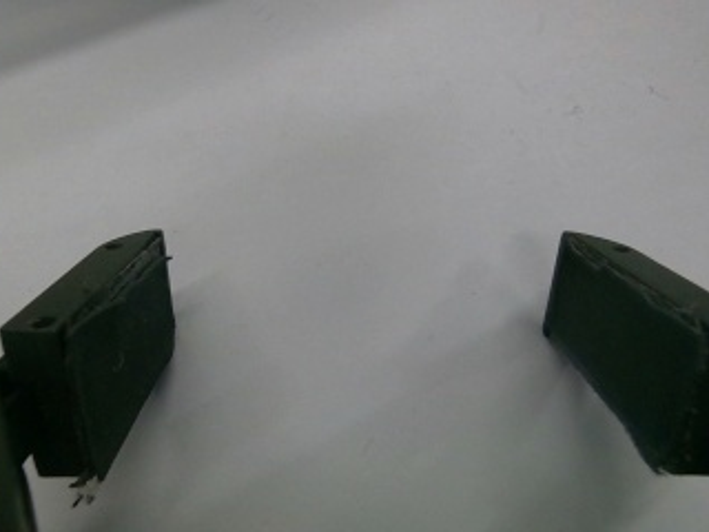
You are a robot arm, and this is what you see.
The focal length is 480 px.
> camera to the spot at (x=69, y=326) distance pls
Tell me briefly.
About 6 cm from the camera.
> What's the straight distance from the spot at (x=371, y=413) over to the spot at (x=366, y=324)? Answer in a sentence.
It's about 2 cm.
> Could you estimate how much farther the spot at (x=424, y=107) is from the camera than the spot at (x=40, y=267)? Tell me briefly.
3 cm.
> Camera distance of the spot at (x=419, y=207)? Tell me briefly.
About 12 cm.
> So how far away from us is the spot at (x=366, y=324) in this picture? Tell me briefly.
Maybe 10 cm.
